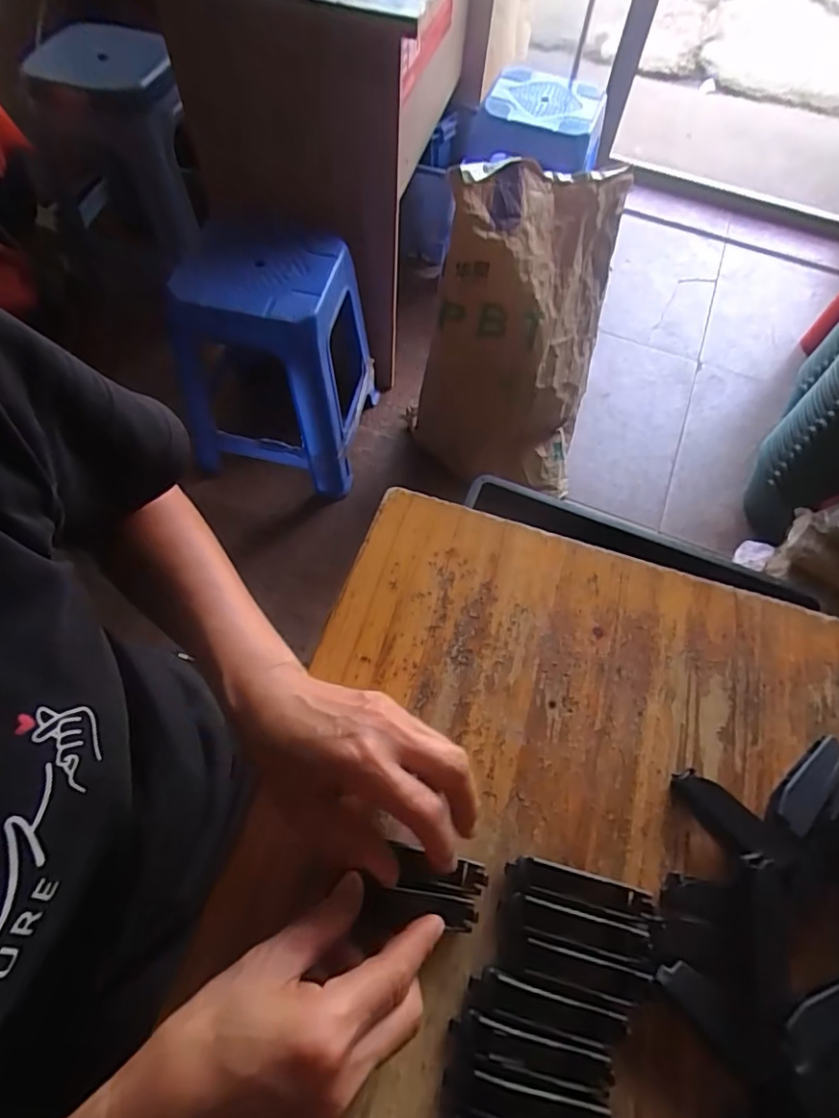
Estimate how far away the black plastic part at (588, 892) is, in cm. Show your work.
Edges: (504, 871), (655, 906)
True size ≈ 8.3 cm
Size in the image = √((655 - 504)² + (906 - 871)²) = 155 px
Focal length ≈ 560 px
Depth = focal length × true size / size in the image = 560 × 8.3 / 155 = 30.0 cm
